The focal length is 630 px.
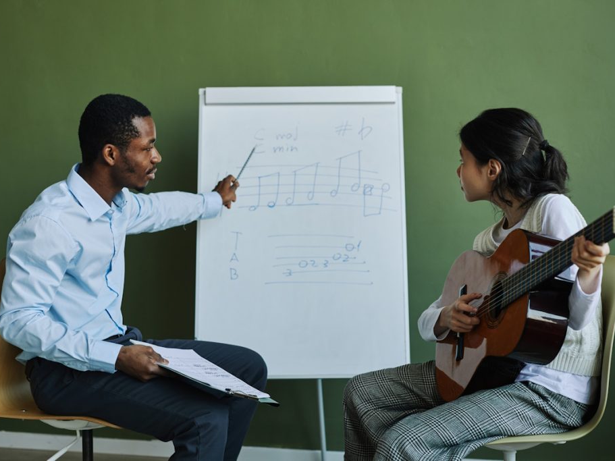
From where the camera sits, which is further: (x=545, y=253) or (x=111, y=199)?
(x=111, y=199)

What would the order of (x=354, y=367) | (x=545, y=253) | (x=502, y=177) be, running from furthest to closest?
(x=354, y=367) → (x=502, y=177) → (x=545, y=253)

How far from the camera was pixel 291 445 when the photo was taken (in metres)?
2.59

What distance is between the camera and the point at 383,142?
2.29 meters

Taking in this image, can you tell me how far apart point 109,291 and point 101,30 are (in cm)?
127

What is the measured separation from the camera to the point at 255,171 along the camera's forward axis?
7.55 feet

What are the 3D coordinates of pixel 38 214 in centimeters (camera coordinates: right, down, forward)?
(-73, -4, 172)

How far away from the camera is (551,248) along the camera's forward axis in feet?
4.61

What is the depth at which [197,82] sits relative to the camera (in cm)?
258

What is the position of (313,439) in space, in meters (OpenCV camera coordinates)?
(0.02, 0.85, 2.57)

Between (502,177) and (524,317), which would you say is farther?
(502,177)

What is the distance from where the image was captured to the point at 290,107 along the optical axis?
232 cm

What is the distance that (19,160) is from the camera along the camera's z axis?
270 centimetres

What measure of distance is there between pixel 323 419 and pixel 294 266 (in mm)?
619

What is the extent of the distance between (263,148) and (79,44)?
0.99 metres

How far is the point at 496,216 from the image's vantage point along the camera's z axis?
7.89 feet

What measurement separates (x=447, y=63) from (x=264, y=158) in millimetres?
809

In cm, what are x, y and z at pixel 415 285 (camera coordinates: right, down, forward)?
(43, 22, 248)

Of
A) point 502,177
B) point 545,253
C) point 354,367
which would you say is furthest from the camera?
point 354,367

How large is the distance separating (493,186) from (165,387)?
1.03 meters

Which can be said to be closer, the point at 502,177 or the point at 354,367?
the point at 502,177

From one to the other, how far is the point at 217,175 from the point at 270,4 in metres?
0.76

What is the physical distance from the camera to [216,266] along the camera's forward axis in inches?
89.0
